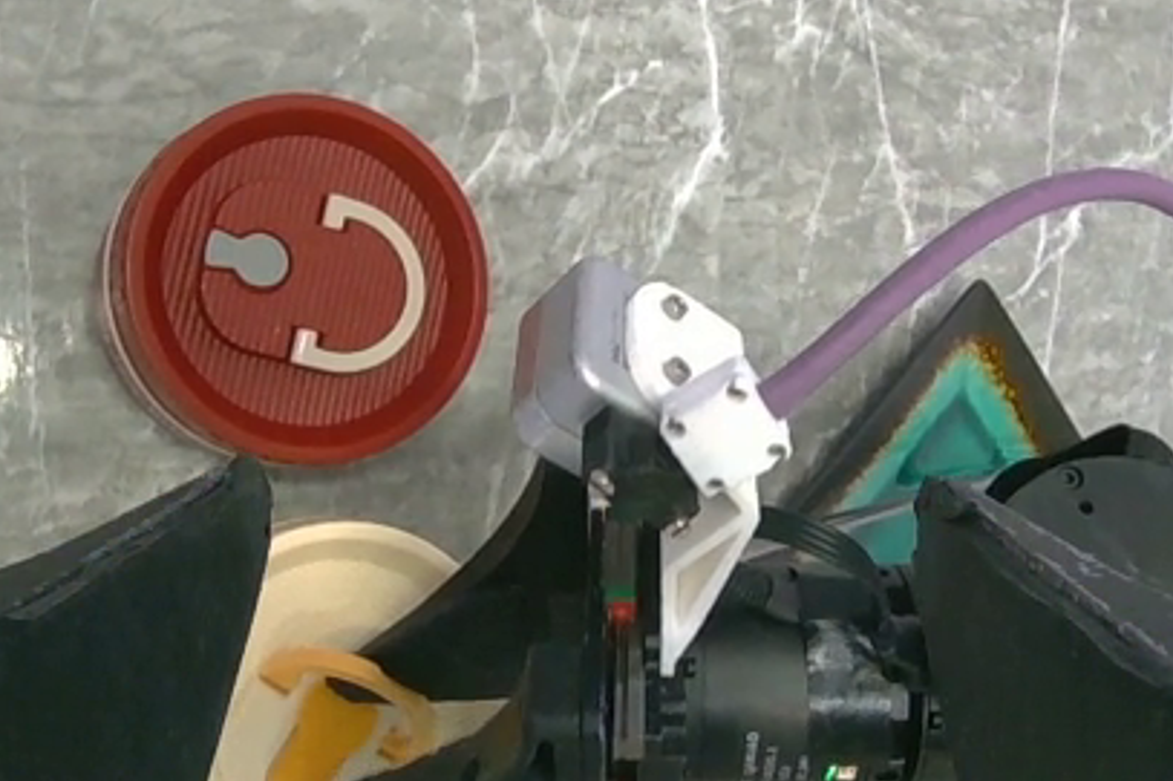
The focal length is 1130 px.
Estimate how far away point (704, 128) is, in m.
0.52
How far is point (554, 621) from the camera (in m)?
0.31
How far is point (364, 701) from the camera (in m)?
0.34
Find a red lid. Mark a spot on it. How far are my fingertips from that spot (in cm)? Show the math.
Where the fingertips would meet: pixel (588, 496), depth ≈ 14.9 cm
Red lid: pixel (295, 252), depth ≈ 34.6 cm
Forward = object depth - fingertip depth = 34.6 - 14.9 = 19.7 cm
Right of the fingertips ≈ -9.8 cm
Down from the fingertips ≈ -5.1 cm
Total distance = √(forward² + right² + down²) = √(19.7² + (-9.8)² + (-5.1)²) = 22.6 cm
